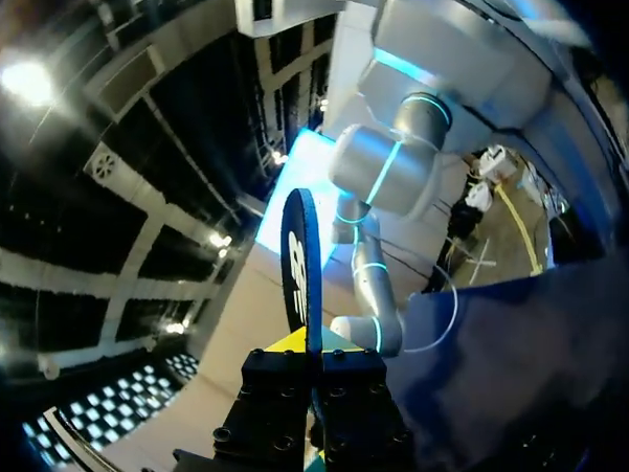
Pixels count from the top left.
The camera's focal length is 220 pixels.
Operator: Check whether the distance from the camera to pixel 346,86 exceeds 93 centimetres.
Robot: yes
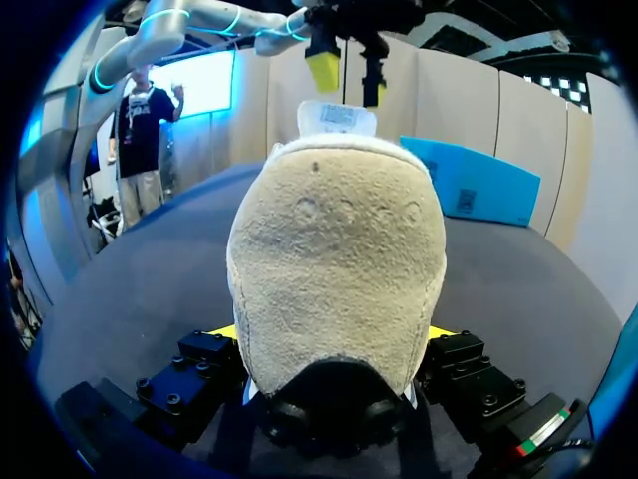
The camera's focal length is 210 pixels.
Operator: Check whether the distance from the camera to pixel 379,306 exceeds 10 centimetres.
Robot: no
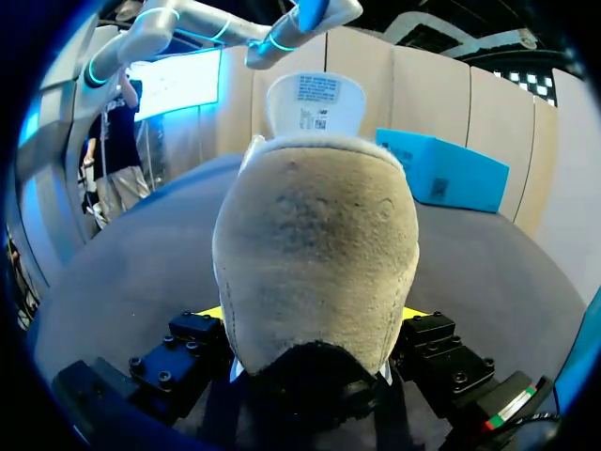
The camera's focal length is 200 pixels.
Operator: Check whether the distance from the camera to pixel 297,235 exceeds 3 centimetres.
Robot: yes
